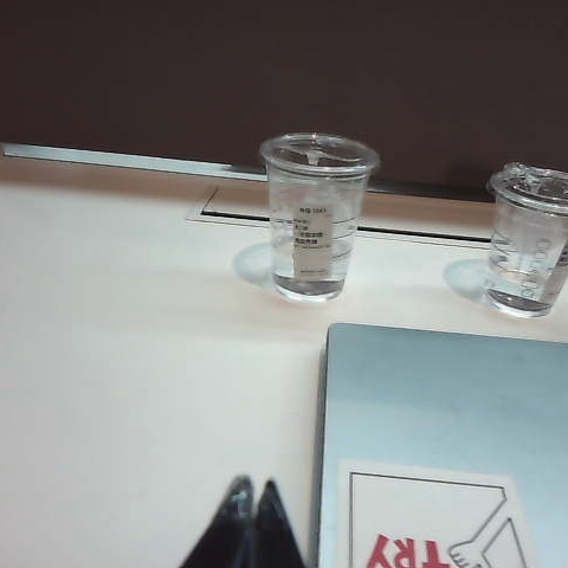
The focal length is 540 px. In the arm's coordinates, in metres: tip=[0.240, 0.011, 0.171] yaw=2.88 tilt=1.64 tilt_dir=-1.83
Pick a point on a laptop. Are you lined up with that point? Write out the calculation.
Laptop: at (490, 401)
Going straight down, the gripper lands: below the picture
Offset right in the picture ≈ 0.125 m
Offset up in the picture ≈ 0.201 m
Picture right, in the arm's axes = (cos(yaw), sin(yaw)) = (cos(2.88), sin(2.88)) = (-0.966, 0.259)
Picture up, in the arm's axes = (-sin(yaw), cos(yaw)) = (-0.259, -0.966)
Move = offset right × picture right + offset up × picture up = 0.125 × (-0.966, 0.259) + 0.201 × (-0.259, -0.966) = (-0.173, -0.162) m
New position = tip + move = (0.240, 0.011) + (-0.173, -0.162) = (0.067, -0.151) m
Distance to move = √((-0.173)² + (-0.162)²) = 0.237 m
Lined up (within 0.02 m)? 0.237 ≥ 0.02, so no
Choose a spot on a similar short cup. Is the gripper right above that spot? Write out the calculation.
Similar short cup: at (315, 220)
Going straight down, the gripper lands: below the picture
Offset right in the picture ≈ 0.013 m
Offset up in the picture ≈ 0.326 m
Picture right, in the arm's axes = (cos(yaw), sin(yaw)) = (cos(2.88), sin(2.88)) = (-0.966, 0.259)
Picture up, in the arm's axes = (-sin(yaw), cos(yaw)) = (-0.259, -0.966)
Move = offset right × picture right + offset up × picture up = 0.013 × (-0.966, 0.259) + 0.326 × (-0.259, -0.966) = (-0.097, -0.312) m
New position = tip + move = (0.240, 0.011) + (-0.097, -0.312) = (0.143, -0.301) m
Distance to move = √((-0.097)² + (-0.312)²) = 0.327 m
Lined up (within 0.02 m)? 0.327 ≥ 0.02, so no
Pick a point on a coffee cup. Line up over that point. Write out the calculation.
Coffee cup: at (542, 244)
Going straight down, the gripper lands: below the picture
Offset right in the picture ≈ 0.192 m
Offset up in the picture ≈ 0.330 m
Picture right, in the arm's axes = (cos(yaw), sin(yaw)) = (cos(2.88), sin(2.88)) = (-0.966, 0.259)
Picture up, in the arm's axes = (-sin(yaw), cos(yaw)) = (-0.259, -0.966)
Move = offset right × picture right + offset up × picture up = 0.192 × (-0.966, 0.259) + 0.330 × (-0.259, -0.966) = (-0.271, -0.269) m
New position = tip + move = (0.240, 0.011) + (-0.271, -0.269) = (-0.031, -0.258) m
Distance to move = √((-0.271)² + (-0.269)²) = 0.382 m
Already lined up (within 0.02 m)? 0.382 ≥ 0.02, so no
